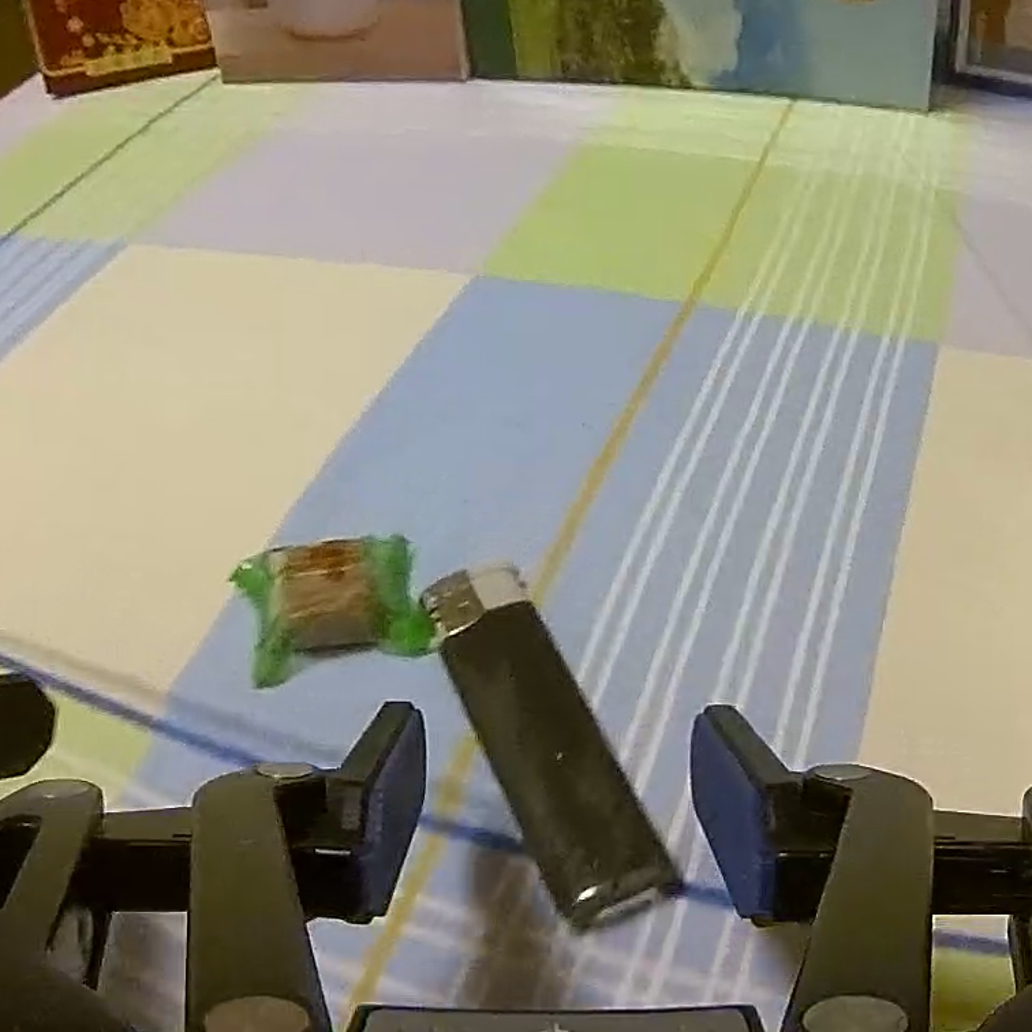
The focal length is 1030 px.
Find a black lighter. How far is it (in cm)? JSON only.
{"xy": [598, 853], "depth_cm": 17.7}
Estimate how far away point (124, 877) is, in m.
0.084
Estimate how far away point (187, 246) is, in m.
0.361
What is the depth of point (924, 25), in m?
0.365
